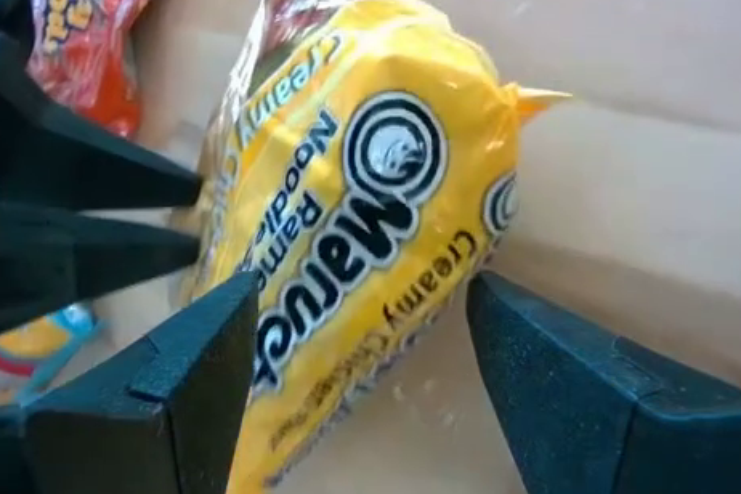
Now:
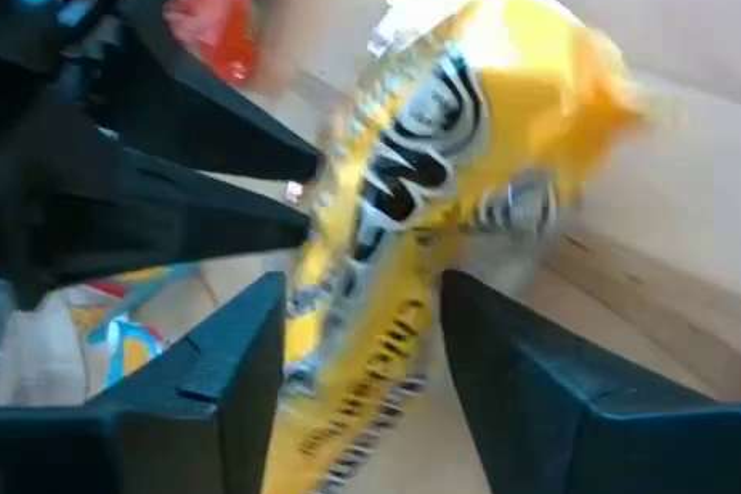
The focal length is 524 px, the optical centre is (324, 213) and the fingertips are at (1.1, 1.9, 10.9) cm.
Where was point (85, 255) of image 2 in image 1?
out of view
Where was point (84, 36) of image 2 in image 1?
out of view
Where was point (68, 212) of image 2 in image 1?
out of view
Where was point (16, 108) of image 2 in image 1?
out of view
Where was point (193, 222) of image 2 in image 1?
[83, 261]
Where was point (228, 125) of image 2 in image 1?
[107, 166]
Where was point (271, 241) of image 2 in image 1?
[164, 265]
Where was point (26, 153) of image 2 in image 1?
out of view
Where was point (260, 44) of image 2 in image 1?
[140, 101]
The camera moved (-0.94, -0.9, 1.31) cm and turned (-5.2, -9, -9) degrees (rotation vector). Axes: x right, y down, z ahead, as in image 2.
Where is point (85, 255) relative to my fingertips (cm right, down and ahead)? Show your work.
Match in image 1: out of view, so can't triangulate
Depth ≈ 14.6 cm
Right of the camera = (x - centre x) * depth / focal length = (85 - 324) * 14.6 / 524 = -6.7 cm
Down from the camera = (y - centre y) * depth / focal length = (255 - 213) * 14.6 / 524 = 1.2 cm
Offset = (right, down, depth) - fingertips = (-6.7, 1.2, 14.6) - (1.1, 1.9, 10.9) = (-7.8, -0.7, 3.7) cm
Would closing now pinch that exact spot? no
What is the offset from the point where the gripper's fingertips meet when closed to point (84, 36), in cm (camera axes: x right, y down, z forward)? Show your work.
Match in image 1: out of view, so can't triangulate
Depth ≈ 16.6 cm
Right of the camera = (x - centre x) * depth / focal length = (84 - 324) * 16.6 / 524 = -7.6 cm
Down from the camera = (y - centre y) * depth / focal length = (36 - 213) * 16.6 / 524 = -5.6 cm
Offset = (right, down, depth) - fingertips = (-7.6, -5.6, 16.6) - (1.1, 1.9, 10.9) = (-8.7, -7.5, 5.7) cm
Would closing now pinch that exact spot? no
